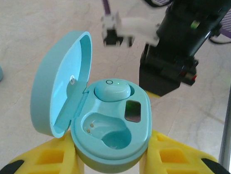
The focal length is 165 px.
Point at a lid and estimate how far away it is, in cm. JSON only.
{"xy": [58, 91], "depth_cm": 8.2}
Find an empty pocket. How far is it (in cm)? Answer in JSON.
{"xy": [106, 131], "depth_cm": 8.0}
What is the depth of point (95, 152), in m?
0.066
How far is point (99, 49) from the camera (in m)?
0.391
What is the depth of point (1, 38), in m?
0.350
